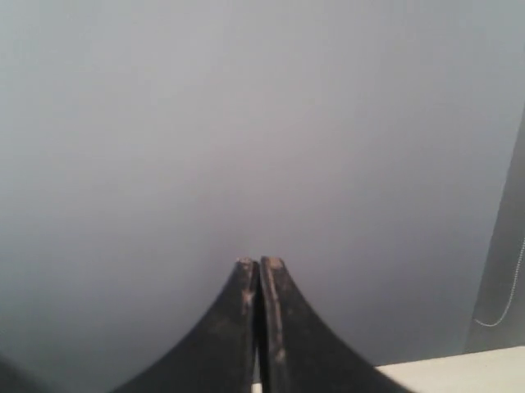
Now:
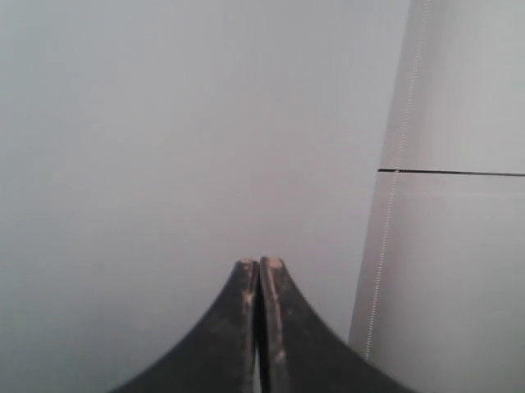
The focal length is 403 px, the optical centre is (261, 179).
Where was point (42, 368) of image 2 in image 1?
[162, 241]
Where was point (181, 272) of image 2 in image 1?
[285, 128]
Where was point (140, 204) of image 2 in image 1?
[220, 47]
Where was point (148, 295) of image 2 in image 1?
[253, 159]
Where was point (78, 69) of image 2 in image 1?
out of view
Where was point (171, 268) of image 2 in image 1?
[272, 124]
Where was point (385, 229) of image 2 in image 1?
out of view
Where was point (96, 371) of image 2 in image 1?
[215, 240]
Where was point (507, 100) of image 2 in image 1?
out of view
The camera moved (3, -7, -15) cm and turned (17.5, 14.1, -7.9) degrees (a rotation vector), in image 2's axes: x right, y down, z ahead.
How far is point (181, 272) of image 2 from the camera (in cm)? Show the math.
Same point in image 1: (285, 128)
Lens distortion: small
Corrected for the turn = (285, 128) rotated by (-17.5, -14.1, 7.9) degrees = (182, 249)
Parallax in y = 249 - 272 = -23 px
Pixels from centre = 249 - 179 = 70 px
Depth = (focal length * move down - pixels from centre * move ahead) / parallax = (403 * (-7) - 70 * (-15)) / (-23) = (-2821 - (-1050)) / (-23) = -1771 / (-23) = 77.0 cm
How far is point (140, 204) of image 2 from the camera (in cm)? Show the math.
Same point in image 1: (220, 47)
Lens distortion: small
Corrected for the turn = (220, 47) rotated by (-17.5, -14.1, 7.9) degrees = (130, 160)
Parallax in y = 160 - 204 = -44 px
Pixels from centre = 160 - 179 = -19 px
Depth = (focal length * move down - pixels from centre * move ahead) / parallax = (403 * (-7) - (-19) * (-15)) / (-44) = (-2821 - 285) / (-44) = -3106 / (-44) = 70.6 cm
